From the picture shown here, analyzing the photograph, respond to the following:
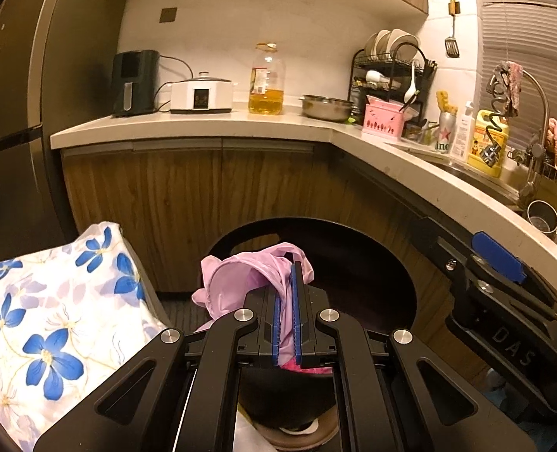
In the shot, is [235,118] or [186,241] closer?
[235,118]

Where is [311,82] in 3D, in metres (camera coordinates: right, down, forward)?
(0.172, -0.772, 1.100)

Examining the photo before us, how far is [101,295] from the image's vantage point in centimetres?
24.6

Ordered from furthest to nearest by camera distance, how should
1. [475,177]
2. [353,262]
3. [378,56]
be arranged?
[378,56] > [475,177] > [353,262]

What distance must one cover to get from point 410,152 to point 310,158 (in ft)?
1.105

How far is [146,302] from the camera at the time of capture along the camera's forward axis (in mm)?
256

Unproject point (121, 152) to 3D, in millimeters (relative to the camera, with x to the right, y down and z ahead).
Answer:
(-497, -220, 597)

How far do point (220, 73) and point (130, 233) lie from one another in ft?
2.814

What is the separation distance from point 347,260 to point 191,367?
0.288m

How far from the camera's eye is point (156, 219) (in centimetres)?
74.0

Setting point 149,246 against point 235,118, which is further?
point 149,246

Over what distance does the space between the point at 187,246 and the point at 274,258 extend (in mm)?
779

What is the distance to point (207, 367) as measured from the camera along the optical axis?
5.5 cm

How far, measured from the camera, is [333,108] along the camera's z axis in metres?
0.964

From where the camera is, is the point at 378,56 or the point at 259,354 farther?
the point at 378,56

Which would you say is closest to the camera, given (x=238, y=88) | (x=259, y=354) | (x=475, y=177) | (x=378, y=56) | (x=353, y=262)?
(x=259, y=354)

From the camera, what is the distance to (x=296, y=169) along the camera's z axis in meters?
0.758

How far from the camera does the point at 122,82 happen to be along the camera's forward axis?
0.680 meters

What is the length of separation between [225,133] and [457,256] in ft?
2.185

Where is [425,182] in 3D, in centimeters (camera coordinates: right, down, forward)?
(24.7, -7.0, 34.0)

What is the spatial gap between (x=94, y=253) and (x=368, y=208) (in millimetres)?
607

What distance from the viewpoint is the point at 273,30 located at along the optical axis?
0.907 metres

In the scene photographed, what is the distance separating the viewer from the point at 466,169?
62.4 cm
